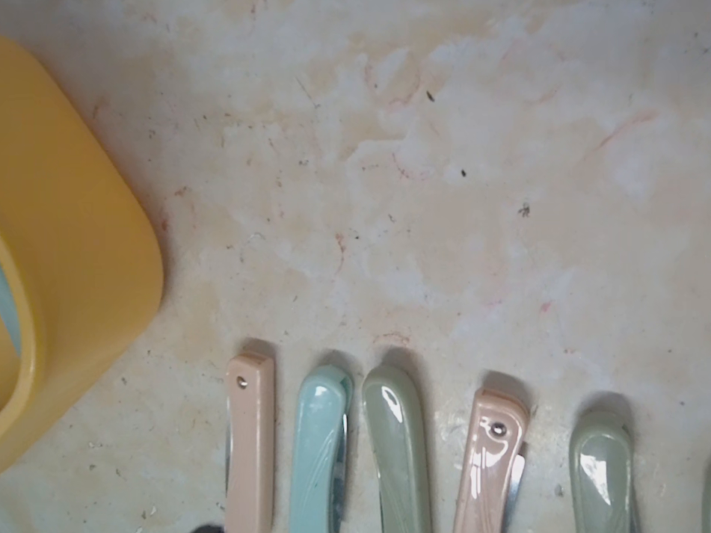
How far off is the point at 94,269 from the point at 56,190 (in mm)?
32

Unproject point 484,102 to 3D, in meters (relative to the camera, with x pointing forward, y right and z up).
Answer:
(0.166, 0.045, 0.053)

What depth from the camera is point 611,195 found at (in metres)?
0.15

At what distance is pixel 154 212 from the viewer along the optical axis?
254 millimetres

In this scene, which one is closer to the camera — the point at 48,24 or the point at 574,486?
the point at 574,486

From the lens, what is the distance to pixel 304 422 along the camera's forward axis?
9.03 inches

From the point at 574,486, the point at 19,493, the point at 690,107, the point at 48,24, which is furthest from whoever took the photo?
the point at 19,493

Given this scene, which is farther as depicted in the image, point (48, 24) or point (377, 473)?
point (48, 24)

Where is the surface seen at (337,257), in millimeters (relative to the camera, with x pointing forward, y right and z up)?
(212, -5, 3)

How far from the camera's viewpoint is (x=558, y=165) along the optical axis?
15.8 centimetres

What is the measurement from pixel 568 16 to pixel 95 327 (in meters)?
0.21

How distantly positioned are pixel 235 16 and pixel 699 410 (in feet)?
0.72

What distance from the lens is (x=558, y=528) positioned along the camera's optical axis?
0.19 m

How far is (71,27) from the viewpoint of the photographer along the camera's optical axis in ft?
0.82

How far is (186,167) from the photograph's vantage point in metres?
0.24

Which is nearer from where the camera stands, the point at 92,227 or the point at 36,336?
the point at 36,336

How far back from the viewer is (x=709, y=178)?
0.14 metres

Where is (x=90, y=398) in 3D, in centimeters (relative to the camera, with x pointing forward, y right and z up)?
(31.1, -13.3, -6.4)

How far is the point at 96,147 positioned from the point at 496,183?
18.1cm

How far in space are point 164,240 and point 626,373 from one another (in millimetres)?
206

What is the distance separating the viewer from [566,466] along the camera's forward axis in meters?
0.18

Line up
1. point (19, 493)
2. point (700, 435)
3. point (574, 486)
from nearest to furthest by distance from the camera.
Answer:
point (700, 435) → point (574, 486) → point (19, 493)

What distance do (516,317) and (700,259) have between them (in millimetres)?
66
